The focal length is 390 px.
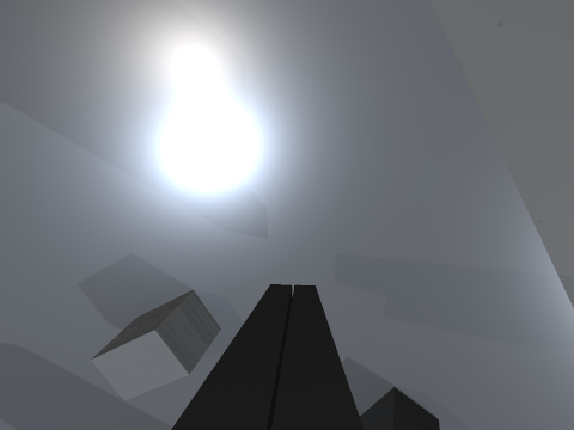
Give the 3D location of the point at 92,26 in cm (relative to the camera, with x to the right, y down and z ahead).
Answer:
(-7.5, -7.3, 16.1)

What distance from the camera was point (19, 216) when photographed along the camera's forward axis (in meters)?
0.20

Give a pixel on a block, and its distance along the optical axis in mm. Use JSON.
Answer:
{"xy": [158, 346], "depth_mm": 167}

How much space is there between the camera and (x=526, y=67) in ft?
0.41

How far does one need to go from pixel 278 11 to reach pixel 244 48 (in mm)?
18

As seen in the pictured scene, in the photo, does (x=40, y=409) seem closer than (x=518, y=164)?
No

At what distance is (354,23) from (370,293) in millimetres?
107

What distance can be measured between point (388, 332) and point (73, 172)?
159 millimetres

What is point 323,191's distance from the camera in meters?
0.16

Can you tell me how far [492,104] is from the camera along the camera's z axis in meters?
0.13

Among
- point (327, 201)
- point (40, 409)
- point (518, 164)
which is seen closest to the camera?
point (518, 164)

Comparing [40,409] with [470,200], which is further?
[40,409]

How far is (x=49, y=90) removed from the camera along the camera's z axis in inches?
6.93

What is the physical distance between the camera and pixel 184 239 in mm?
184

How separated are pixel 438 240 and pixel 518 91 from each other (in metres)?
0.06

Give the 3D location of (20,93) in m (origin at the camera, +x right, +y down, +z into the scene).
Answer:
(-0.114, -0.052, 0.181)

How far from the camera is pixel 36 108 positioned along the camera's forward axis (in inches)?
7.12

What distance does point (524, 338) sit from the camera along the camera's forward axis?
0.16 meters
